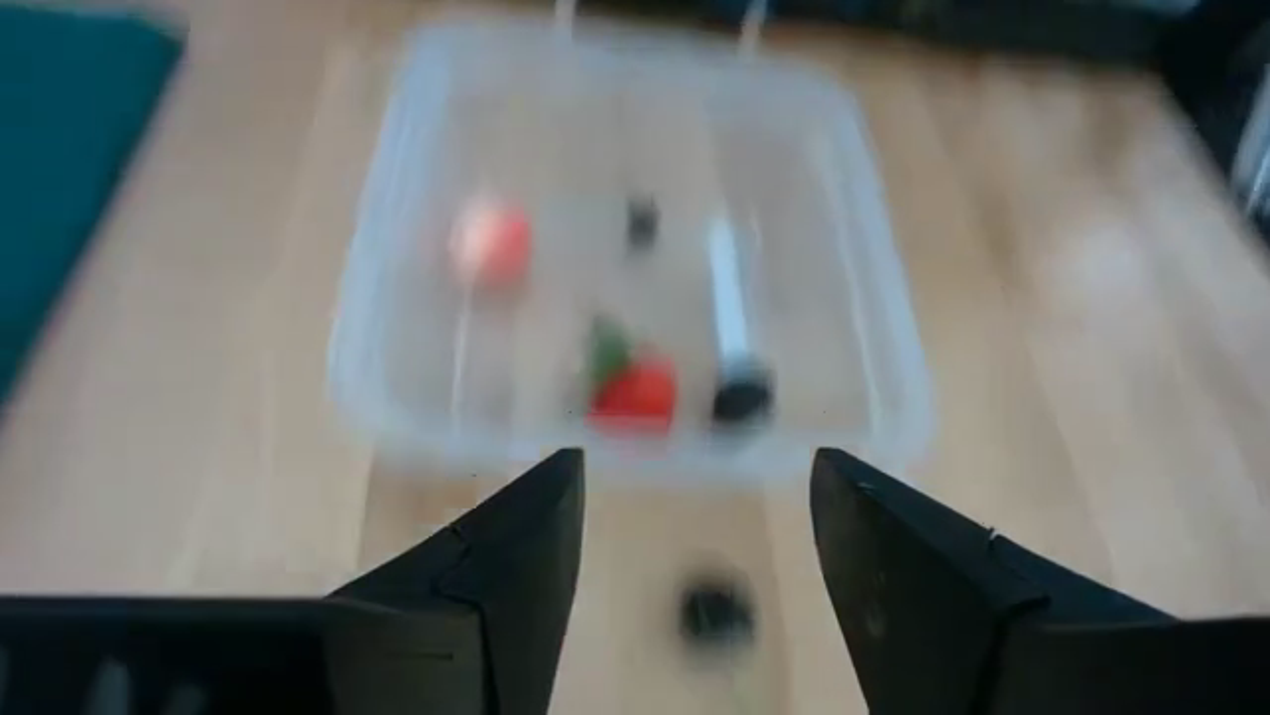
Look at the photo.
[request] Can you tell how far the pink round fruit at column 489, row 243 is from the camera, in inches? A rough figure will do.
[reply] 9 inches
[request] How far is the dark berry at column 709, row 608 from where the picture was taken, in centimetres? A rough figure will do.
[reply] 21 centimetres
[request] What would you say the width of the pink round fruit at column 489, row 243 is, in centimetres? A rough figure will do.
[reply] 3 centimetres
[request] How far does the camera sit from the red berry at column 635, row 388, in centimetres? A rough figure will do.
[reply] 22 centimetres
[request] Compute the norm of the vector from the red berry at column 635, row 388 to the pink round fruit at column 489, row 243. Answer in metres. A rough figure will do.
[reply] 0.08 metres
